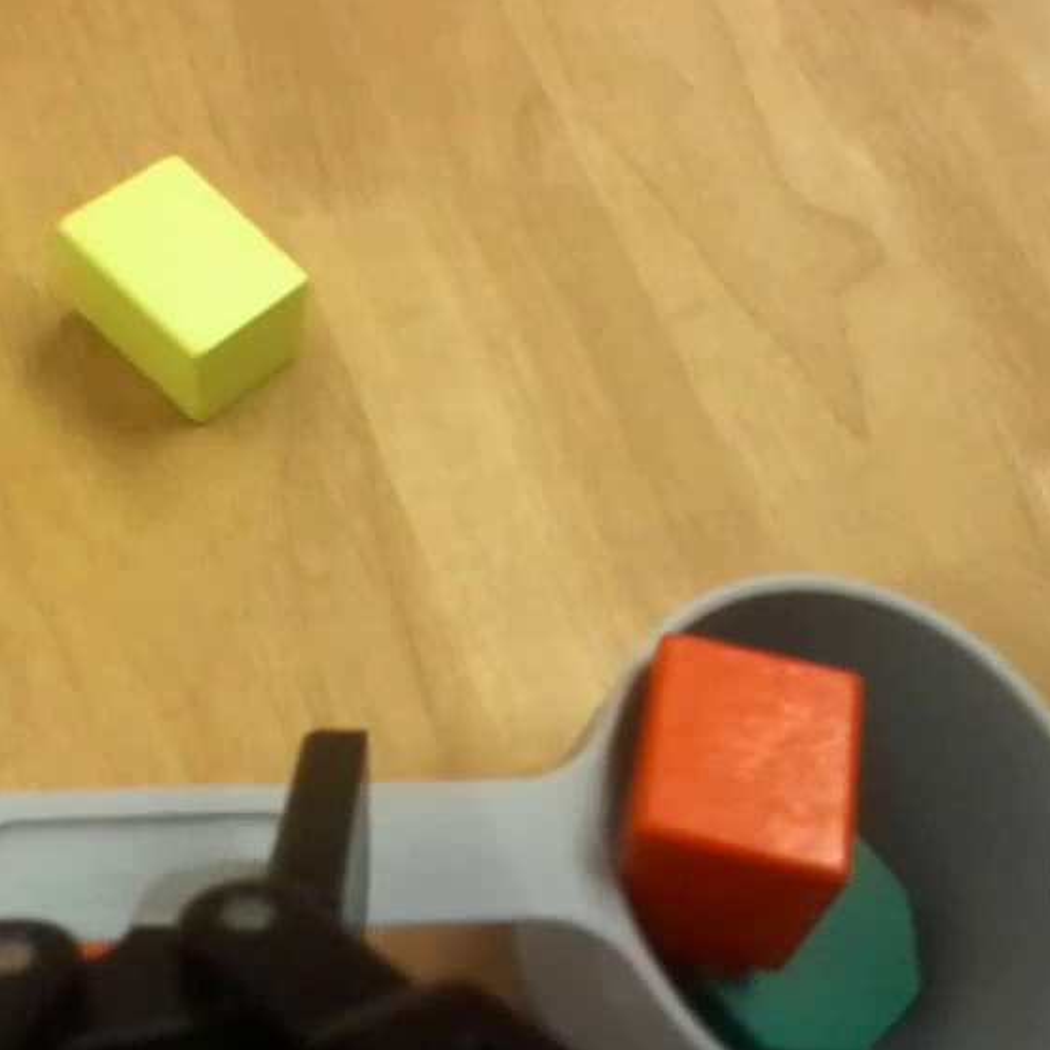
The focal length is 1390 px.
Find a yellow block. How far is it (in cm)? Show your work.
Position in the image: (186, 287)
Opposite edges: (94, 199), (274, 372)
Apparent span = √((274 - 94)² + (372 - 199)²) = 250 px
Actual span ≈ 4.4 cm
Distance from the camera = focal length × actual span / apparent span = 1390 × 4.4 / 250 = 24.5 cm
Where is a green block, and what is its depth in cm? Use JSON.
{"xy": [800, 1016], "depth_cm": 20.1}
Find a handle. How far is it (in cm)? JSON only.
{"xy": [84, 859], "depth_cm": 16.8}
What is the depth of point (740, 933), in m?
0.190
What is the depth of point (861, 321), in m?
0.327
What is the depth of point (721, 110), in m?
0.344
